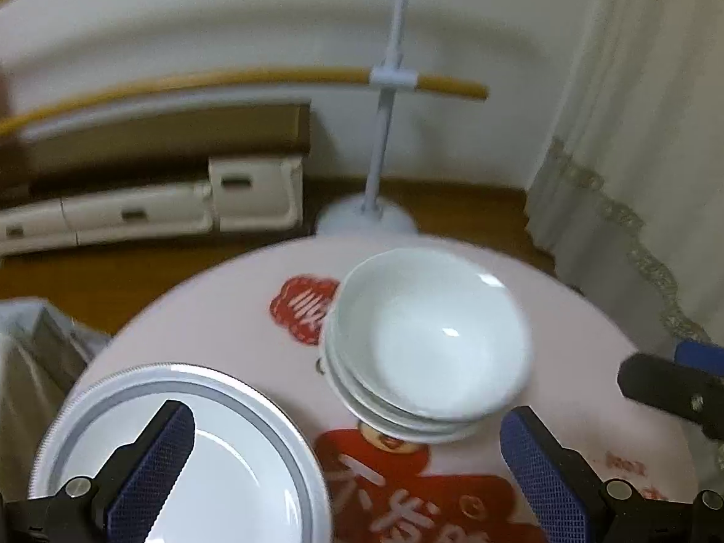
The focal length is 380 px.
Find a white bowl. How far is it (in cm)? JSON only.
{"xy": [434, 337], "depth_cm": 27.0}
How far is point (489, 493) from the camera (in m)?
0.242
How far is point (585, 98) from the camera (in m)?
0.970
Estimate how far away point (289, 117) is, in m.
1.154
